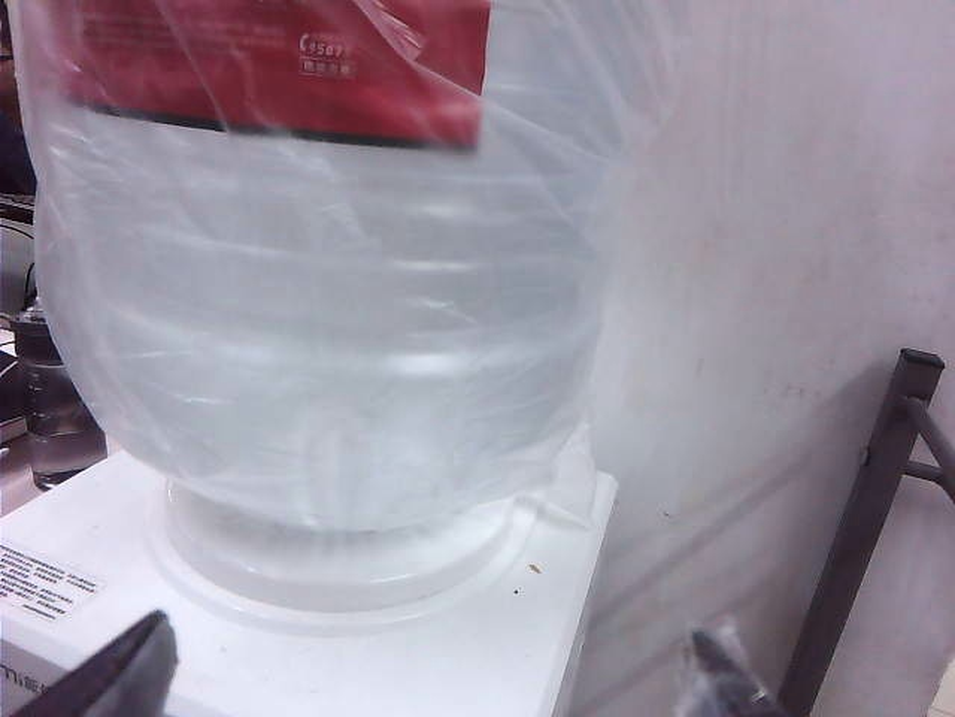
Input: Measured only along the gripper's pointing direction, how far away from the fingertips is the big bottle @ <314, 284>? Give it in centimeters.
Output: About 14.3 centimeters.
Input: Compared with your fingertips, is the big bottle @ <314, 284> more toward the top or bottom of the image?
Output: Top.
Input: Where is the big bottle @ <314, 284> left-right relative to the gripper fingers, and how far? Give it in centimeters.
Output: Left 5.2 centimeters.
